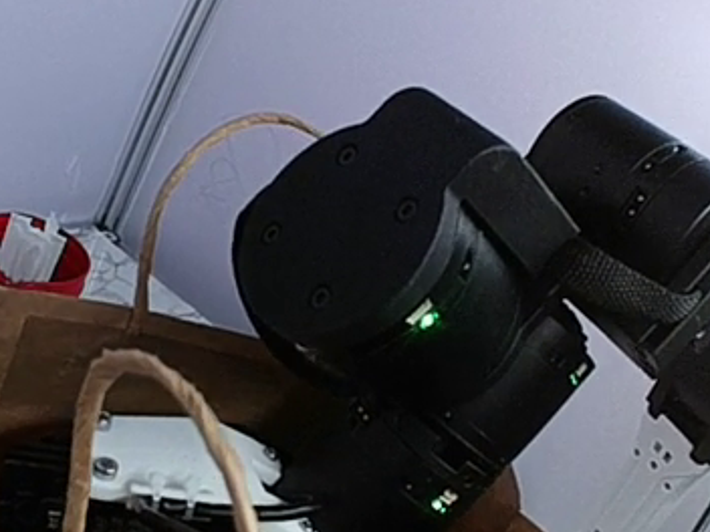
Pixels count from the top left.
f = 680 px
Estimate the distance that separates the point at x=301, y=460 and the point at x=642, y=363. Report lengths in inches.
4.5 in.
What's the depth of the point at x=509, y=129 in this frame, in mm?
758 mm.
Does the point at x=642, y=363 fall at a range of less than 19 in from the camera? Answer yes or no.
Yes.
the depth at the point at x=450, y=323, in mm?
156 mm.
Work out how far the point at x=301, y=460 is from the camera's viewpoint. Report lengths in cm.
21.9 cm.
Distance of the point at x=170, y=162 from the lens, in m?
0.950 m.
